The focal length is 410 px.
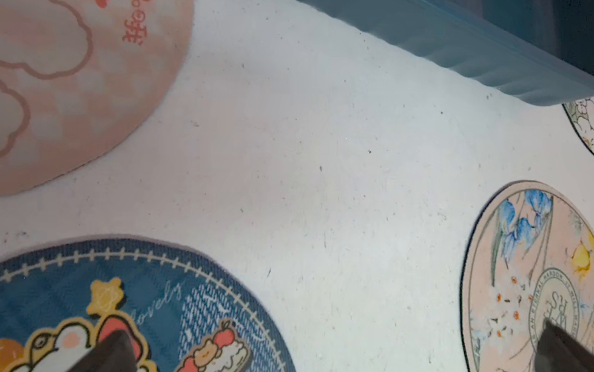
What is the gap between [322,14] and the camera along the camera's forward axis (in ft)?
0.79

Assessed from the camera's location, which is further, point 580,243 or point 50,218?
point 580,243

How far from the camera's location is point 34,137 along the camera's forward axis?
17.3cm

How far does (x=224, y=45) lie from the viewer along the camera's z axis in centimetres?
21.2

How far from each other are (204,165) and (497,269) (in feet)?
0.67

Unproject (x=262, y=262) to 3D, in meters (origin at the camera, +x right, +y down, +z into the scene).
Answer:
(-0.016, 0.034, 0.210)

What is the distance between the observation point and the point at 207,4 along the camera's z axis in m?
0.21

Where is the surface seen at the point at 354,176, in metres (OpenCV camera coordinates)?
(0.034, -0.006, 0.238)

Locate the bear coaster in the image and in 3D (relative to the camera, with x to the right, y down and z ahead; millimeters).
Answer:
[30, 369], at (-96, 61, 168)

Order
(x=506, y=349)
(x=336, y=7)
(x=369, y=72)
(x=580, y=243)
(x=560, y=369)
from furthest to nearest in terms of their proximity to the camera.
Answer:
(x=580, y=243)
(x=506, y=349)
(x=369, y=72)
(x=336, y=7)
(x=560, y=369)

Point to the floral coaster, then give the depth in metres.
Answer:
(541, 300), 0.292 metres

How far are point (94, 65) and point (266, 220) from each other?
0.343ft

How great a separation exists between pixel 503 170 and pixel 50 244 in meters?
0.28

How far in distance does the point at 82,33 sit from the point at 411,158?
0.19m

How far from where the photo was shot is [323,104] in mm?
234

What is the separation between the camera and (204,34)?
8.19 inches

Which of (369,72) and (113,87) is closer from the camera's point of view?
(113,87)

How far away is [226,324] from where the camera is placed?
0.20 metres

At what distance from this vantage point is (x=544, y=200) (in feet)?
1.01
